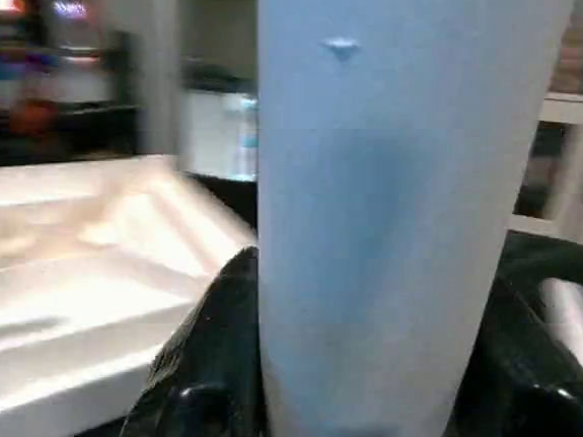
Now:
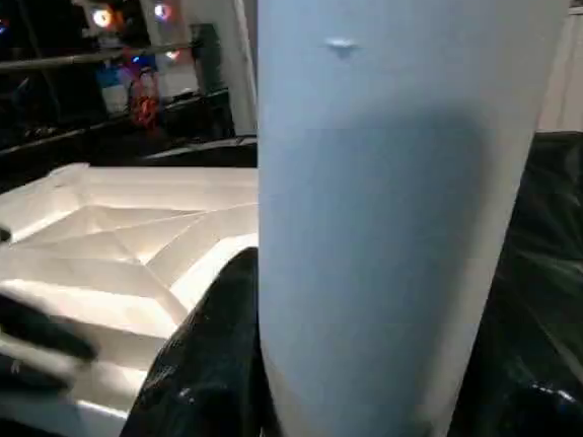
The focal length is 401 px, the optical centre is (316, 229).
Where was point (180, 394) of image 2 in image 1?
on the gripper
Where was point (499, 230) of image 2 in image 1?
on the gripper
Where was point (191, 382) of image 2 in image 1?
on the gripper
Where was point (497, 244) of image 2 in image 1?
on the gripper
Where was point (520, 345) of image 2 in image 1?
on the gripper
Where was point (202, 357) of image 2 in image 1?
on the gripper
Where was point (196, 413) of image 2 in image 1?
on the gripper
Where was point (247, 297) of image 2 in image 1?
on the gripper
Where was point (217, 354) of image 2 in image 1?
on the gripper
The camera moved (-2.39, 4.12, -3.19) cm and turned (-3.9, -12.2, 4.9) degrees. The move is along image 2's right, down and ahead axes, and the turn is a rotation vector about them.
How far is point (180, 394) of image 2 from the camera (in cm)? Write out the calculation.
Match in image 1: it moves with the camera, so can't triangulate
Depth by eye: about 5.4 cm
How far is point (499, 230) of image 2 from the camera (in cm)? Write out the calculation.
Match in image 1: it moves with the camera, so can't triangulate
Depth by eye: about 6.0 cm
